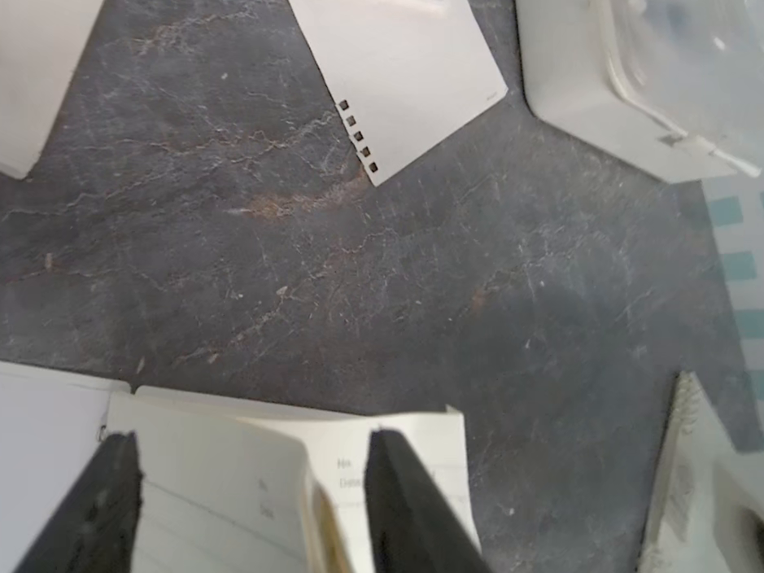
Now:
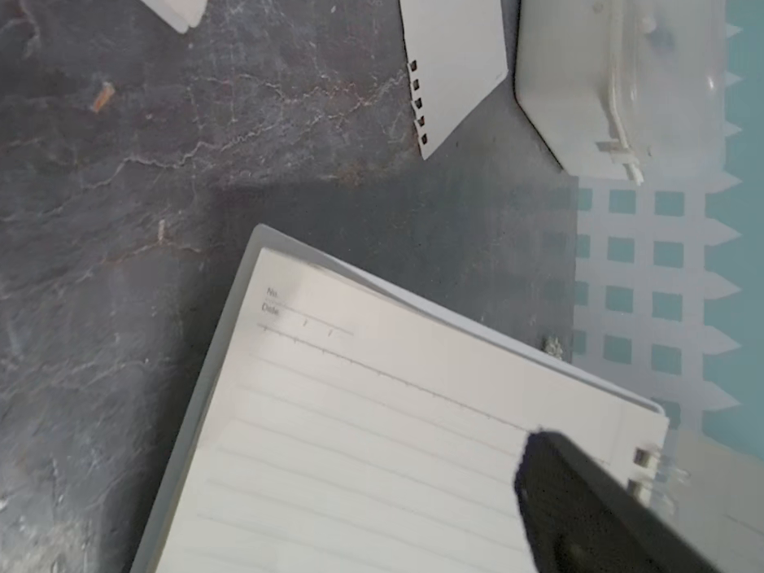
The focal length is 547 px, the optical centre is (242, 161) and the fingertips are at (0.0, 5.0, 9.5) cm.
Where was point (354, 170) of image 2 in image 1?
[274, 203]
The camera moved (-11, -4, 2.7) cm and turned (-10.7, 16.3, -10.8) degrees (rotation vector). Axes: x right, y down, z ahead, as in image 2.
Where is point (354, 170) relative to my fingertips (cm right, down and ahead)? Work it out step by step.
In image 1: (274, 203)
Lens distortion: small
With the camera's turn undone = (274, 203) rotated by (10.7, -16.3, 10.8) degrees = (118, 91)
Parallax in x = 118 − 354 = -236 px
Pixels from centre = 118 − 242 = -124 px
Depth = (focal length × move right − pixels from centre × move ahead) / parallax = (547 × (-11) − (-124) × 2.7) / (-236) = (-6017 − (-334.8)) / (-236) = -5682.2 / (-236) = 24.1 cm
Right of the camera = (x − centre x) × depth / focal length = (354 − 242) × 24.1 / 547 = 4.9 cm
Down from the camera = (y − centre y) × depth / focal length = (170 − 161) × 24.1 / 547 = 0.4 cm
From the fingertips = (right, down, depth) − fingertips = (4.9, 0.4, 24.1) − (0.0, 5.0, 9.5) = (4.9, -4.6, 14.6) cm
Between the fingers? no
